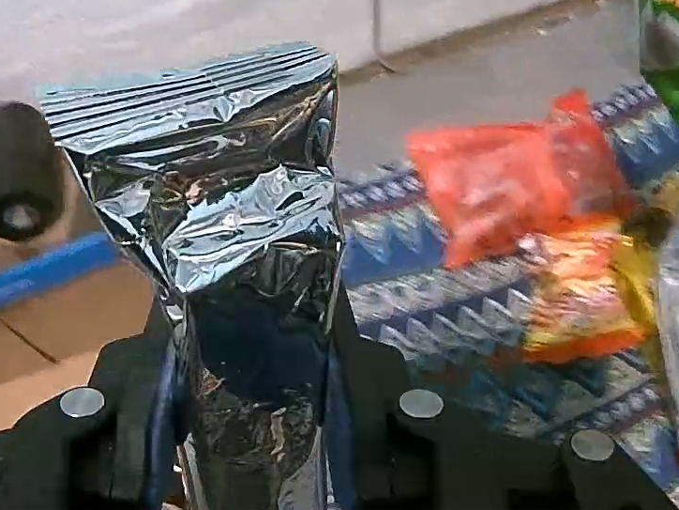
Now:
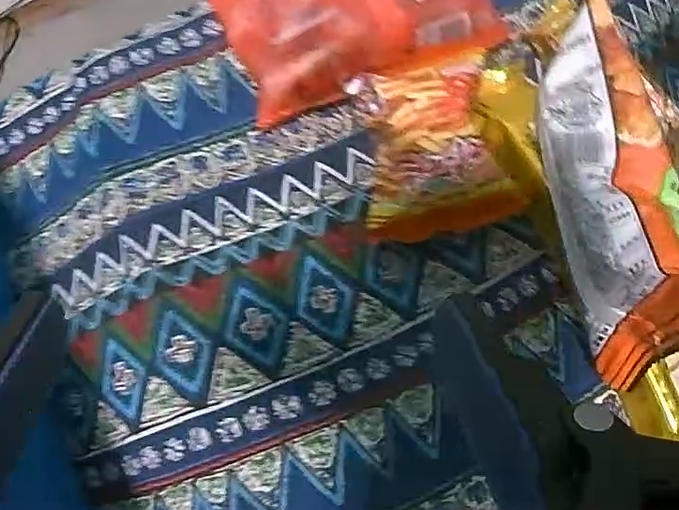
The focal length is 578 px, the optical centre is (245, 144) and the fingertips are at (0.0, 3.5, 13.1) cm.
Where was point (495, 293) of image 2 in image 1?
[611, 406]
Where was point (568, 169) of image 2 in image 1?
[675, 311]
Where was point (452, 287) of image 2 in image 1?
[581, 400]
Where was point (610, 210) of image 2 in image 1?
out of view
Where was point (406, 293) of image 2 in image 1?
[547, 402]
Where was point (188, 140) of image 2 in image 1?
[390, 272]
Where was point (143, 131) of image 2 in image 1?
[354, 261]
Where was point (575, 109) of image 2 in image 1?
out of view
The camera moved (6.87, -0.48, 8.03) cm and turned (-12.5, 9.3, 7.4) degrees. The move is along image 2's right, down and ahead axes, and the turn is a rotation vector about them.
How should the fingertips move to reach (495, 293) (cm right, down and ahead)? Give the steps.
Match in image 1: (611, 406)
Lens distortion: too large to triangulate
Depth ≈ 25.1 cm
Right of the camera ≈ 11.9 cm
Down from the camera ≈ 7.1 cm
From the fingertips = (right, down, depth) - fingertips = (11.9, 7.1, 25.1) - (0.0, 3.5, 13.1) = (11.9, 3.6, 12.0) cm
Between the fingers? no
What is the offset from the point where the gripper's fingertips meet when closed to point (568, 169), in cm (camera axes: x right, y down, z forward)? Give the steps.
Match in image 1: (675, 311)
Lens distortion: too large to triangulate
Depth ≈ 20.0 cm
Right of the camera ≈ 12.6 cm
Down from the camera ≈ 1.0 cm
From the fingertips = (right, down, depth) - fingertips = (12.6, 1.0, 20.0) - (0.0, 3.5, 13.1) = (12.6, -2.5, 6.9) cm
Between the fingers? no
